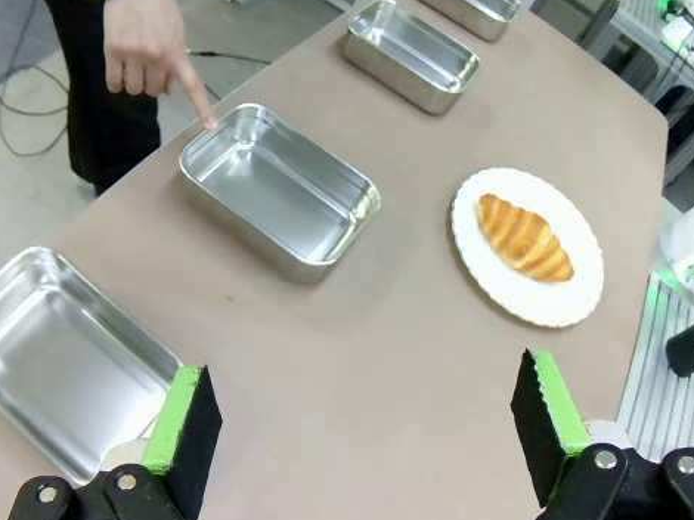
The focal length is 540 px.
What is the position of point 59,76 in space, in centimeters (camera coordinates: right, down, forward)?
(-101.2, -64.1, 162.3)

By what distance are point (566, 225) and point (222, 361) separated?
474mm

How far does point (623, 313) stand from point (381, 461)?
39.9cm

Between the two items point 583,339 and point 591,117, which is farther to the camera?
point 591,117

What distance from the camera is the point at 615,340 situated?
61.9 centimetres

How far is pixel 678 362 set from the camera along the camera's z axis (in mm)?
811

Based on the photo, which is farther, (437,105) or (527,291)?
(437,105)

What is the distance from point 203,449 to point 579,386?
0.546 meters

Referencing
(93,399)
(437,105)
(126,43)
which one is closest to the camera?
(93,399)

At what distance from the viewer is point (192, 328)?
0.467 meters

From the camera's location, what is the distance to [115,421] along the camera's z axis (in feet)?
1.325

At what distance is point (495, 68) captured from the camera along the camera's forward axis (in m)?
0.826

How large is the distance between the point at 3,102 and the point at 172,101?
607 millimetres

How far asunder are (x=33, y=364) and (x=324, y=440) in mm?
263

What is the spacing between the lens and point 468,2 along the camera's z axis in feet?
2.655

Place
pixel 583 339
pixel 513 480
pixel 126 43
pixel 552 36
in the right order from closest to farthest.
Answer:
pixel 126 43
pixel 513 480
pixel 583 339
pixel 552 36

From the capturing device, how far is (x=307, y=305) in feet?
1.693

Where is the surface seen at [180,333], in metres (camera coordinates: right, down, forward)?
(-0.148, 0.066, 0.461)

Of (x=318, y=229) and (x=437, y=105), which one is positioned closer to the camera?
(x=318, y=229)

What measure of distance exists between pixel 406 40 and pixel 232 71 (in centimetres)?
125.4

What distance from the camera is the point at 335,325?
0.515 m

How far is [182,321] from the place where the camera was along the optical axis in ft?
1.534

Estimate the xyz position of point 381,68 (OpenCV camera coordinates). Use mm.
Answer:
(48, -256, 688)
